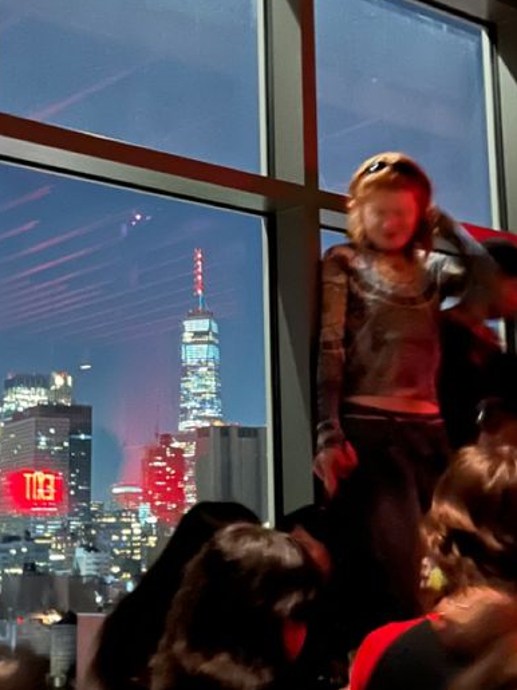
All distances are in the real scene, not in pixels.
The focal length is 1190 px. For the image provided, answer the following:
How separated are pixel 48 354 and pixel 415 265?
3.28 ft

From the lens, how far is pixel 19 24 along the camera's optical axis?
118 inches

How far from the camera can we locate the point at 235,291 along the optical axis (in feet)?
11.1

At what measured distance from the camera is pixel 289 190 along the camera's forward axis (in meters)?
3.25

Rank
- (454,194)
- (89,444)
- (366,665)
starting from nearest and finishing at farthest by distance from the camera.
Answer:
(366,665)
(89,444)
(454,194)

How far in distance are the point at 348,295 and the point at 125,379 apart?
630 millimetres

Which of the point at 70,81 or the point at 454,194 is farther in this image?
the point at 454,194

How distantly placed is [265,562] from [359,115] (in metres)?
2.31

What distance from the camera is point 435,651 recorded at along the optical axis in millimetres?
1640

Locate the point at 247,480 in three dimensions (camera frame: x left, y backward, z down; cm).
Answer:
(3, -328, 37)

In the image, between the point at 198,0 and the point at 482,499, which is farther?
the point at 198,0

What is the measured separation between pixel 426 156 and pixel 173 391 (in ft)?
4.46

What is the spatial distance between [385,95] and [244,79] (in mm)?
619

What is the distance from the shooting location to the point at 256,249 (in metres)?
3.43

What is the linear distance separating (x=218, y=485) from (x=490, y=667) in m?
2.38

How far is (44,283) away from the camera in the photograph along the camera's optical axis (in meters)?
2.94

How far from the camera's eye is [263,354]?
3395mm

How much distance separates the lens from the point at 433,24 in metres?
4.11

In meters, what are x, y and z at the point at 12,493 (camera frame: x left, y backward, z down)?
(0.57, -2.75, 0.34)

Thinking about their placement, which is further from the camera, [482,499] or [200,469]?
[200,469]

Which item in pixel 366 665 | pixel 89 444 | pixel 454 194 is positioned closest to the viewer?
pixel 366 665

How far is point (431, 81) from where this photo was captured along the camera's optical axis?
407cm

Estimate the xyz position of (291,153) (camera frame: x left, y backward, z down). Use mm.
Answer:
(-92, -3331, -540)
